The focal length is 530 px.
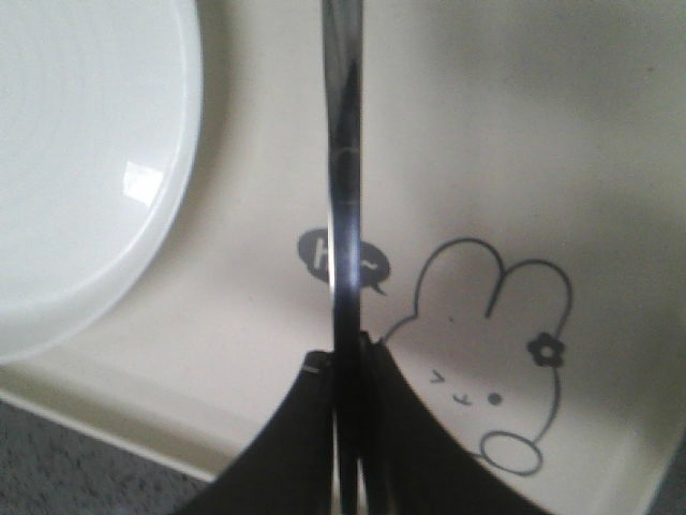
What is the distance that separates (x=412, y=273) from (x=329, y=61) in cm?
10.1

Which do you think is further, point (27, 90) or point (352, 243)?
point (27, 90)

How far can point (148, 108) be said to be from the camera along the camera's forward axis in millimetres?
174

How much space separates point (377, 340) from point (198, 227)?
72 mm

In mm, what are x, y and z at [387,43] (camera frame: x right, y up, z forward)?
(15, 62, 164)

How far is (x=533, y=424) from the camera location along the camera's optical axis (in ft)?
0.577

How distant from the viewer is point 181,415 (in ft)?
0.636

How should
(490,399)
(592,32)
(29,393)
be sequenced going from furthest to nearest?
(29,393) → (490,399) → (592,32)

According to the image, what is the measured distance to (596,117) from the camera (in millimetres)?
159

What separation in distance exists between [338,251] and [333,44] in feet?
0.111

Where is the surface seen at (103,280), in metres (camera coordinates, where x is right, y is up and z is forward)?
(-0.080, -0.012, 0.179)

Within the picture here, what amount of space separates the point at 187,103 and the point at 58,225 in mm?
68

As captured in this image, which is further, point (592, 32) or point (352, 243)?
point (592, 32)

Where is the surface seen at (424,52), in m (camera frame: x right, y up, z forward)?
(0.026, 0.059, 0.163)

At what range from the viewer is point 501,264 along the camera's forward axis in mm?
169

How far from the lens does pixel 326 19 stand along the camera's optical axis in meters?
0.084

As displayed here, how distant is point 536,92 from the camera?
16.0cm

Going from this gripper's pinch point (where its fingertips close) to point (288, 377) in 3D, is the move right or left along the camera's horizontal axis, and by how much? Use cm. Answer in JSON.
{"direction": "left", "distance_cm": 2.1}

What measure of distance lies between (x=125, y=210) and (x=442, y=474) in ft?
0.476

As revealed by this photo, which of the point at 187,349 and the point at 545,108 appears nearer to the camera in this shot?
the point at 545,108

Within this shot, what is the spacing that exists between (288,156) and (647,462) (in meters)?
0.149

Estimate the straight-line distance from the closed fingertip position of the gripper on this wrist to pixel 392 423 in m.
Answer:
0.035

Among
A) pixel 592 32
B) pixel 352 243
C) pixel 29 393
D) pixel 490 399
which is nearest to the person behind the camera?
pixel 352 243

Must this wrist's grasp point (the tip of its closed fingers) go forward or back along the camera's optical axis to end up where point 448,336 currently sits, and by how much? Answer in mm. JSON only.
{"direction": "forward", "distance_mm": 59}

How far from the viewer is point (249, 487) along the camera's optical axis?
2.61 inches

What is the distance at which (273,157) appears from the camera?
0.570 ft

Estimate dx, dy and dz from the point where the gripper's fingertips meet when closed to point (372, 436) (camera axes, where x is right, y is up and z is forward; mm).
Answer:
(3, 0, -27)
